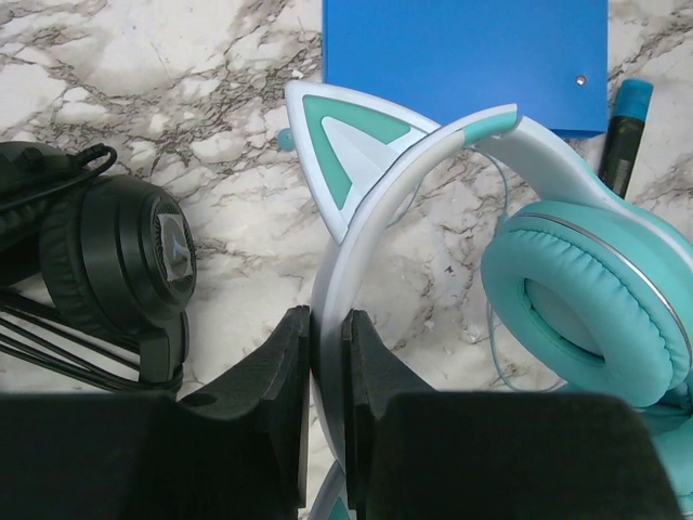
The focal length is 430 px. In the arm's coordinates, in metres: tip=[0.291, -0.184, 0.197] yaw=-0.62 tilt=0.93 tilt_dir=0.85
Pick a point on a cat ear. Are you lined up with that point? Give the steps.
Cat ear: at (350, 132)
Where the gripper would land if lowered straight down: (330, 319)
Error right in the picture ≈ 0.005 m
Error up in the picture ≈ 0.060 m
Picture right, in the arm's axes = (cos(yaw), sin(yaw)) = (cos(-0.62), sin(-0.62)) = (0.814, -0.581)
Picture up, in the arm's axes = (-sin(yaw), cos(yaw)) = (0.581, 0.814)
Move = error right × picture right + error up × picture up = 0.005 × (0.814, -0.581) + 0.060 × (0.581, 0.814) = (0.039, 0.046) m
Goal = tip + move = (0.291, -0.184) + (0.039, 0.046) = (0.330, -0.138) m
Distance to move = √(0.039² + 0.046²) = 0.060 m
Lined up (within 0.02 m)? 0.060 ≥ 0.02, so no
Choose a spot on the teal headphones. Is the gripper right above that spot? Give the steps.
Teal headphones: at (588, 275)
Where the gripper would land if lowered straight down: (330, 319)
Error right in the picture ≈ 0.087 m
Error up in the picture ≈ 0.014 m
Picture right, in the arm's axes = (cos(yaw), sin(yaw)) = (cos(-0.62), sin(-0.62)) = (0.814, -0.581)
Picture up, in the arm's axes = (-sin(yaw), cos(yaw)) = (0.581, 0.814)
Move = error right × picture right + error up × picture up = 0.087 × (0.814, -0.581) + 0.014 × (0.581, 0.814) = (0.079, -0.039) m
Goal = tip + move = (0.291, -0.184) + (0.079, -0.039) = (0.370, -0.223) m
Distance to move = √(0.079² + (-0.039)²) = 0.088 m
Lined up (within 0.02 m)? 0.088 ≥ 0.02, so no
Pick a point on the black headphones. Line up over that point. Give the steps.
Black headphones: at (106, 241)
Where the gripper would land if lowered straight down: (330, 319)
Error right in the picture ≈ -0.110 m
Error up in the picture ≈ 0.036 m
Picture right, in the arm's axes = (cos(yaw), sin(yaw)) = (cos(-0.62), sin(-0.62)) = (0.814, -0.581)
Picture up, in the arm's axes = (-sin(yaw), cos(yaw)) = (0.581, 0.814)
Move = error right × picture right + error up × picture up = -0.110 × (0.814, -0.581) + 0.036 × (0.581, 0.814) = (-0.069, 0.093) m
Goal = tip + move = (0.291, -0.184) + (-0.069, 0.093) = (0.222, -0.091) m
Distance to move = √((-0.069)² + 0.093²) = 0.116 m
Lined up before moving (within 0.02 m)? 0.116 ≥ 0.02, so no
